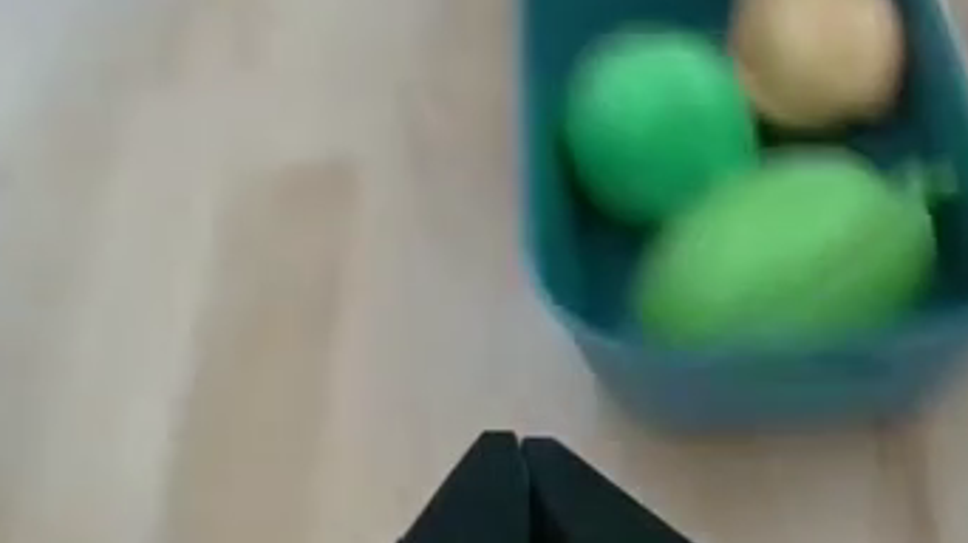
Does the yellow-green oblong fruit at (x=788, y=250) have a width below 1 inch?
No
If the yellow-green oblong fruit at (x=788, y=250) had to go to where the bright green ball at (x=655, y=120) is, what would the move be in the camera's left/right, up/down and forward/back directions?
0.9 inches left / 1.2 inches up / 0.7 inches forward
